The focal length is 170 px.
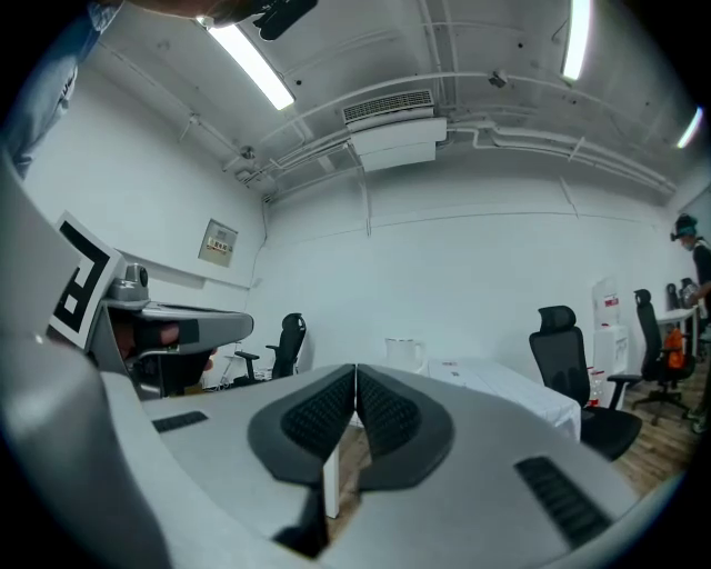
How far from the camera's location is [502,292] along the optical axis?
1215 millimetres

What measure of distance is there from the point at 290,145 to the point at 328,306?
2.128 m

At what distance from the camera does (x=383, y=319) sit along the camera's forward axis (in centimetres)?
156.0

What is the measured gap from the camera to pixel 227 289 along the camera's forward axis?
1.926 metres

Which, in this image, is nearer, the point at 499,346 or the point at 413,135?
the point at 499,346

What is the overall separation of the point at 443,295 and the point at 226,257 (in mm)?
2609

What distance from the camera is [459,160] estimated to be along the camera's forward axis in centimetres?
161.4

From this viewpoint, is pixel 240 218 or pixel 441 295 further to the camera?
pixel 240 218

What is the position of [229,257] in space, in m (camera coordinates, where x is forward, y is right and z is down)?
(1.951, -1.697, -0.336)

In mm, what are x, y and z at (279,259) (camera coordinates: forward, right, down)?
(2235, -1064, -318)

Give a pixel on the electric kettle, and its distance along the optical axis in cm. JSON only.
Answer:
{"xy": [406, 353], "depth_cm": 73.8}

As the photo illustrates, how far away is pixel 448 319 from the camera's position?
1354 millimetres

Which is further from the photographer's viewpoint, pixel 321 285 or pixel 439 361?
pixel 321 285

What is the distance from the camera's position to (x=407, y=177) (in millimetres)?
1820

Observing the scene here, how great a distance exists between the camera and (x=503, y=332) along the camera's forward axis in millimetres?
1144

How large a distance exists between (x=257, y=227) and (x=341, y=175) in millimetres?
1513

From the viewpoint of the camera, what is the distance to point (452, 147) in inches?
65.95

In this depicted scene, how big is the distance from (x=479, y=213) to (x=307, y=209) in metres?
2.161
